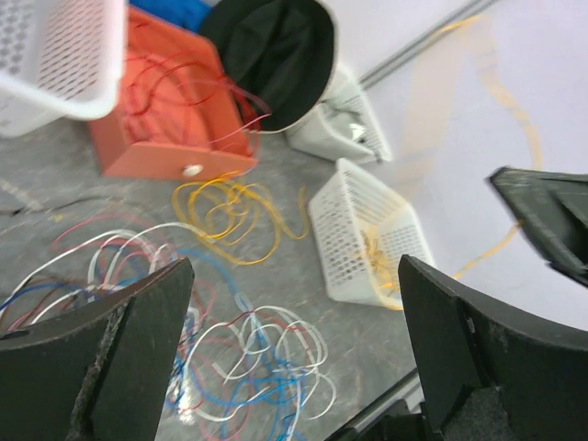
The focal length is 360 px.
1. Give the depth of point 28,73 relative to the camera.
34.1 cm
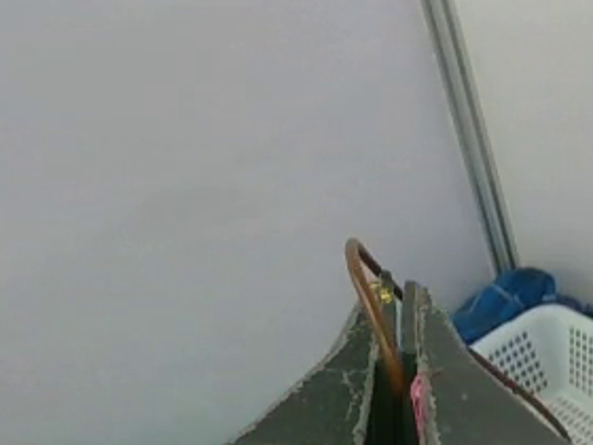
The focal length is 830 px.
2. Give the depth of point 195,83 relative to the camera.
88.4 cm
